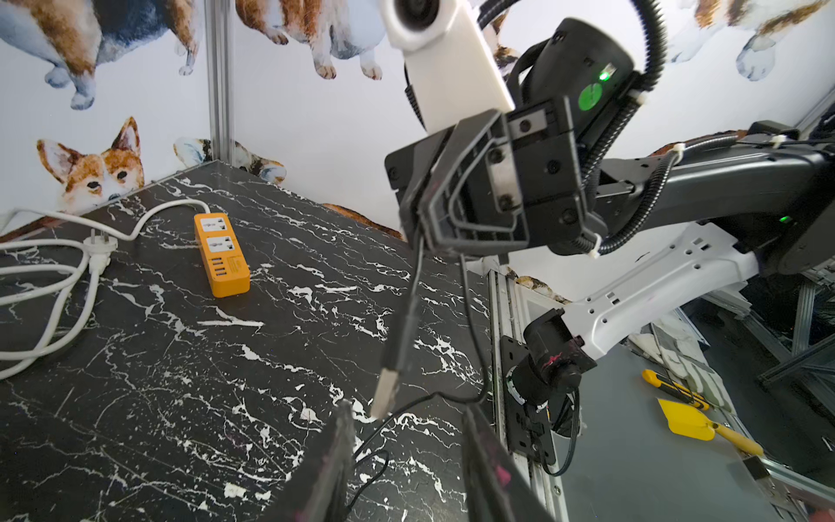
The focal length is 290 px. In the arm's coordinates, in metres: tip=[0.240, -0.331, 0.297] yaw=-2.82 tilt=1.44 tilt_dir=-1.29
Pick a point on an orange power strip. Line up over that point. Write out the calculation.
Orange power strip: at (227, 270)
Where the gripper would land: below the image
Offset right in the image ~ -0.198 m
Offset up in the image ~ 0.291 m
Image right, in the arm's axes = (cos(yaw), sin(yaw)) = (cos(-2.82), sin(-2.82)) = (-0.949, -0.316)
Image up, in the arm's axes = (-sin(yaw), cos(yaw)) = (0.316, -0.949)
Move = offset right * image right + offset up * image up = -0.198 * (-0.949, -0.316) + 0.291 * (0.316, -0.949) = (0.280, -0.214) m
New position = tip + move = (0.240, -0.331) + (0.280, -0.214) = (0.520, -0.545) m
Length of the move = sqrt(0.280**2 + (-0.214)**2) = 0.352 m
Lined up before moving (within 0.02 m)? 0.352 >= 0.02, so no
